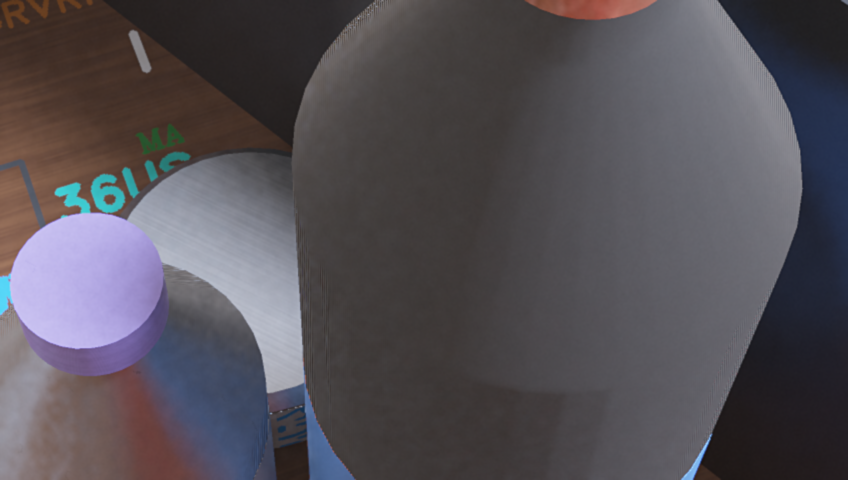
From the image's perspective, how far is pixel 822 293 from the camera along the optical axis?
44.1cm

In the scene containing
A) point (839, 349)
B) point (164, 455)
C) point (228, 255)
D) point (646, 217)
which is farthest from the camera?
point (228, 255)

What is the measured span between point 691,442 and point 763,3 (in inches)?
3.50

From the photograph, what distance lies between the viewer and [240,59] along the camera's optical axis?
1.901ft

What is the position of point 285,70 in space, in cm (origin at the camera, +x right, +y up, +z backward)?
(-4.1, 5.0, -56.2)

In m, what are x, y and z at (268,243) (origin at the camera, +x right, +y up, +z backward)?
(-0.044, -0.001, -0.544)

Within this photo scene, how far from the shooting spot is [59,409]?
0.39 metres

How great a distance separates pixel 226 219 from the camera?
547 millimetres

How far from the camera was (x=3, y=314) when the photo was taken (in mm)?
429

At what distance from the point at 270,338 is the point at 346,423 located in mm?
168

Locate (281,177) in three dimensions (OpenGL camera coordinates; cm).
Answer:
(-4.1, 1.8, -55.4)

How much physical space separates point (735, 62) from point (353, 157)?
6.3 centimetres

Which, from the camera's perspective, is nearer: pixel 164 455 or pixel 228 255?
pixel 164 455

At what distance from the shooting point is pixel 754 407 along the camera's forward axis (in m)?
0.51

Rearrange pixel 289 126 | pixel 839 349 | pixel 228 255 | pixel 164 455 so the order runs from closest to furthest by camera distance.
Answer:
pixel 164 455, pixel 839 349, pixel 228 255, pixel 289 126

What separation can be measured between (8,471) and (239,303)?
5.28 inches

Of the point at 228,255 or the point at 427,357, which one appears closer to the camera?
the point at 427,357

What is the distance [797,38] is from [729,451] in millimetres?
183

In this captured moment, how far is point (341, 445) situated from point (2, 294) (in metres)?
0.23

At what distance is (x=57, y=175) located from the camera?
59.2 centimetres

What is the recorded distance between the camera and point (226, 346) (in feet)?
1.36

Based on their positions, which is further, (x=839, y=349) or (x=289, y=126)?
(x=289, y=126)

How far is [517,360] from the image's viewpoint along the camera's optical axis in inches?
12.05
